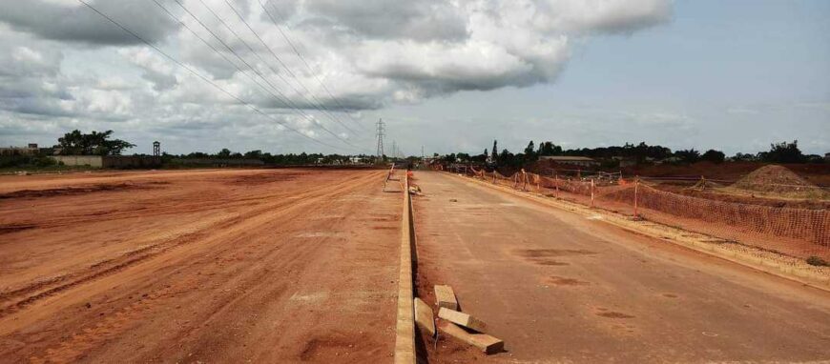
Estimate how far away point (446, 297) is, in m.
6.756
